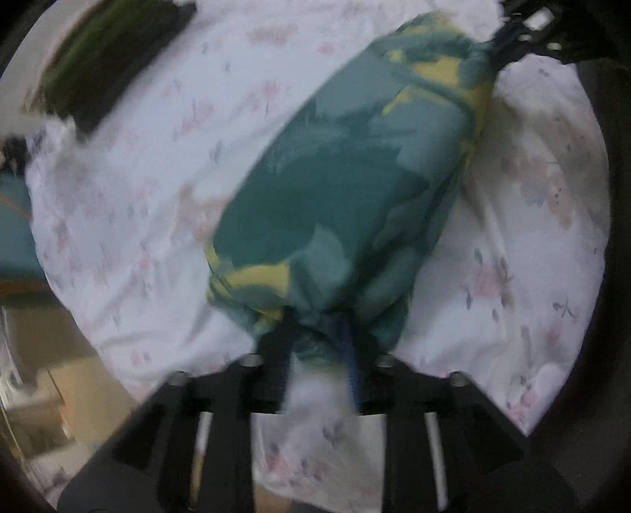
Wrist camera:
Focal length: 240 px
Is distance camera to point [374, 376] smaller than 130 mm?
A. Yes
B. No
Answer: A
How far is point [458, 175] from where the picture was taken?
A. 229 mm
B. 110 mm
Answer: B
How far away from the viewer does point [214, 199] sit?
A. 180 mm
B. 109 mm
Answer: A
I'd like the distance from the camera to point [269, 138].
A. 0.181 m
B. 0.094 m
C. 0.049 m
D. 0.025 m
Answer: A
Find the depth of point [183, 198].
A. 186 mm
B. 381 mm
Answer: A
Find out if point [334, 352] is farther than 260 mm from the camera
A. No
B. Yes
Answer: A
